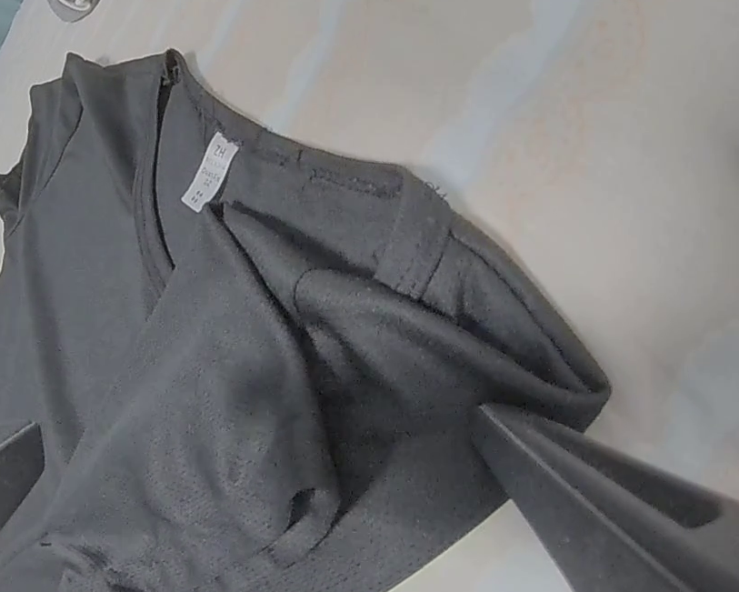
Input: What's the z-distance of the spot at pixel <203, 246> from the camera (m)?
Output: 0.156 m
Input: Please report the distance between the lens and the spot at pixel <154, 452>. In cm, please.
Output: 13.8 cm
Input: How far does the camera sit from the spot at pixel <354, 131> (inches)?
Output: 5.5 in
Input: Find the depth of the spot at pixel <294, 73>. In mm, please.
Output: 159 mm
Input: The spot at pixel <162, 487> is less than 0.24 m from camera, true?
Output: yes
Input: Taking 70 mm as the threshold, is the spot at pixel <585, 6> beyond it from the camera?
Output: yes
